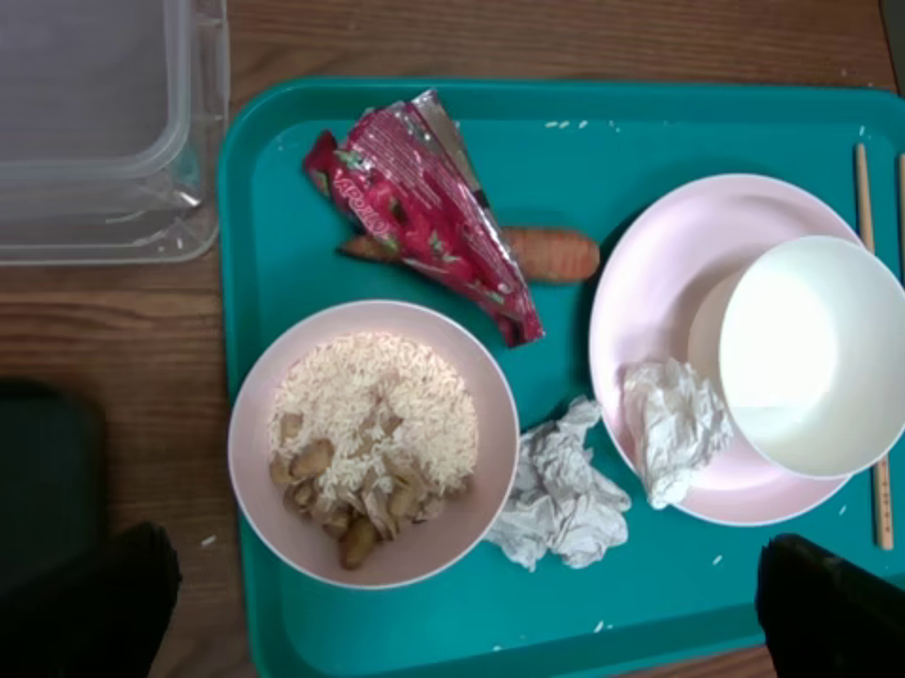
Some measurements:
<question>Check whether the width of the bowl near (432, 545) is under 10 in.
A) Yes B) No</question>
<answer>A</answer>
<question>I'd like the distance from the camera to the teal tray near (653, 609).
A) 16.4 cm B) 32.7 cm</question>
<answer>B</answer>
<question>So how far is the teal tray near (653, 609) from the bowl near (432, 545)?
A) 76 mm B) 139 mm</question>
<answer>B</answer>
